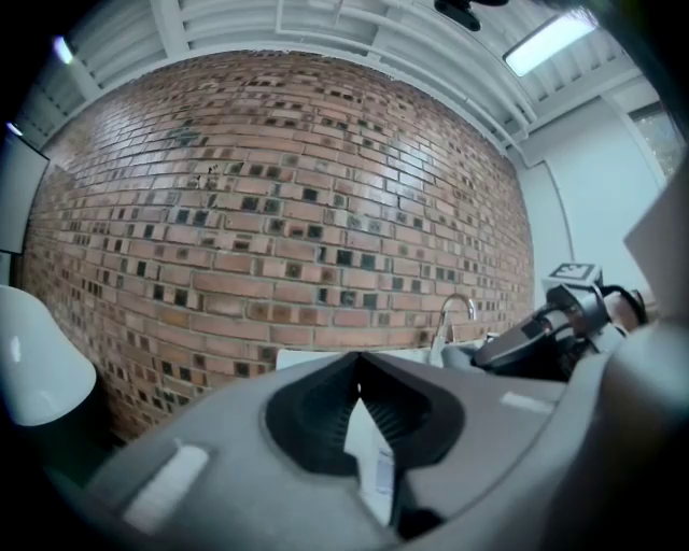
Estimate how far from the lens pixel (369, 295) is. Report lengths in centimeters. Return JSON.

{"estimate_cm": 49}

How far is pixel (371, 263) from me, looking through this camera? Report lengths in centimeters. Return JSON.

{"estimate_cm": 50}

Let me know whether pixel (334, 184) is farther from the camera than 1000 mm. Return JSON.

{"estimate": false}

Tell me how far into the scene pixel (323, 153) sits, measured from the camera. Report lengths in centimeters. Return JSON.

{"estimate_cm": 48}

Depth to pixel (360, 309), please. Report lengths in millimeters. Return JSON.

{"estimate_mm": 482}

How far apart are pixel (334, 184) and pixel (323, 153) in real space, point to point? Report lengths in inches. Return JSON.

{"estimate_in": 5}

